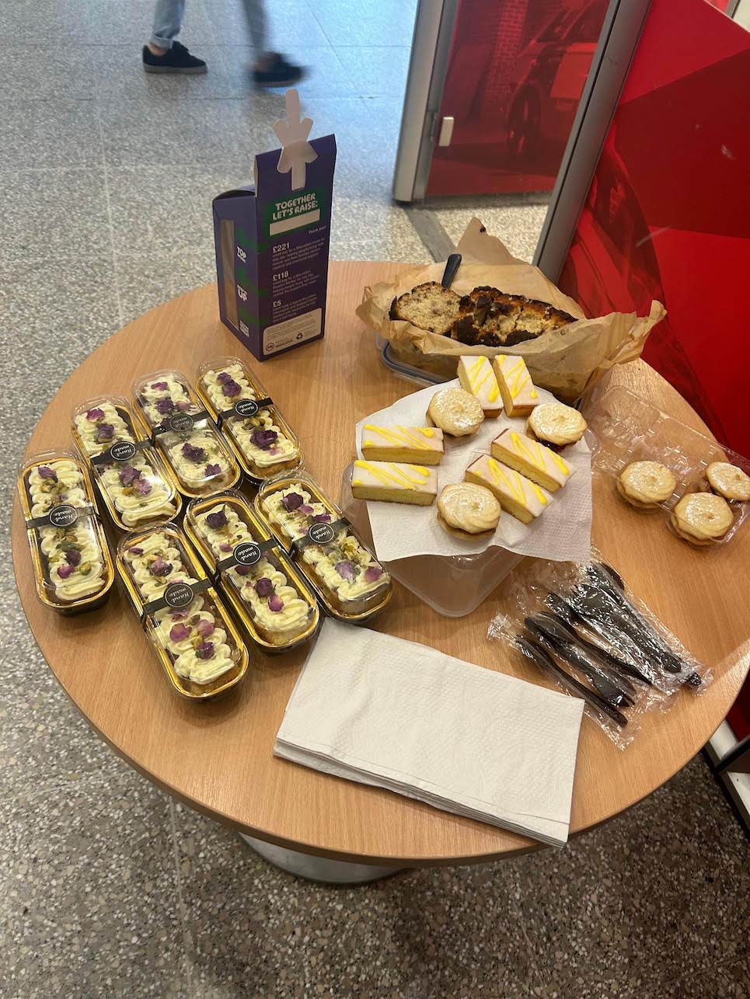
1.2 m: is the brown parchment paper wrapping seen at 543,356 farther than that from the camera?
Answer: no
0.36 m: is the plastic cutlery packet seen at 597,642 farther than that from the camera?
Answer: yes
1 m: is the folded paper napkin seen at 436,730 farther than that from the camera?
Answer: no
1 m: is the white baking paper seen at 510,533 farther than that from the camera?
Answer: no
